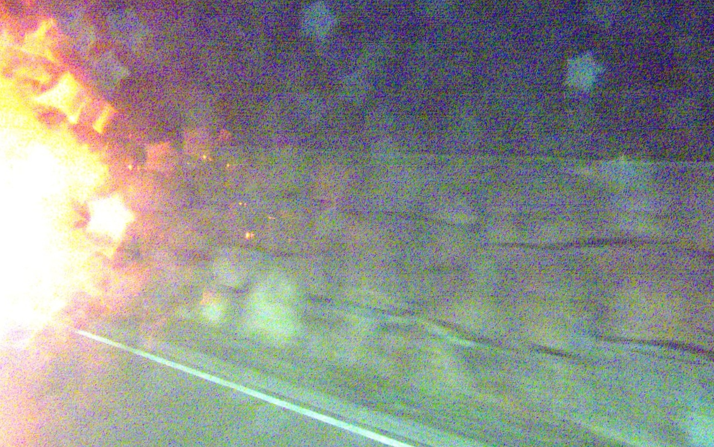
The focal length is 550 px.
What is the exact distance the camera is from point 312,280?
6.84m

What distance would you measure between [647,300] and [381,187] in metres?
3.15

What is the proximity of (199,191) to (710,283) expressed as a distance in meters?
6.83

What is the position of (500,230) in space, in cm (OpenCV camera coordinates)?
(152, 8, 568)

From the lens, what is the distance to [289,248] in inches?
281

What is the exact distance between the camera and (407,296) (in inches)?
238

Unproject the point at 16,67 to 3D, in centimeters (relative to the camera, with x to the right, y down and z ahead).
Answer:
(-1083, -474, 1886)

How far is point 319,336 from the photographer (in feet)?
21.7

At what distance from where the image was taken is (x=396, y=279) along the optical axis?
6.11 meters

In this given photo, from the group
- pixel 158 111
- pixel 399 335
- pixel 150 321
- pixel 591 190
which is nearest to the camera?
pixel 591 190

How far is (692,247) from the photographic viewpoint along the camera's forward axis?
4.59 metres

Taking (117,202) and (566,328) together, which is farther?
(117,202)

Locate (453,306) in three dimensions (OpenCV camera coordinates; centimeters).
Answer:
(102, 85, 569)

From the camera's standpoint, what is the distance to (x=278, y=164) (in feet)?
25.0

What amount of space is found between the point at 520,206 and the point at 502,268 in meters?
0.65

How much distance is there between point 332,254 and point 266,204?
142cm

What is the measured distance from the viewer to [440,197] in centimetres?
612

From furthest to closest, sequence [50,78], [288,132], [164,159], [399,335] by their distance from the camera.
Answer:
[50,78] > [288,132] > [164,159] > [399,335]

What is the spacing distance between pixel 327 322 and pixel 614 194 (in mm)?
3474

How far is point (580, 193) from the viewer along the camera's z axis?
206 inches

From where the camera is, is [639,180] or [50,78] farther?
[50,78]

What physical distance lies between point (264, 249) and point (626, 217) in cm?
451

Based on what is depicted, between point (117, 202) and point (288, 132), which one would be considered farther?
point (288, 132)
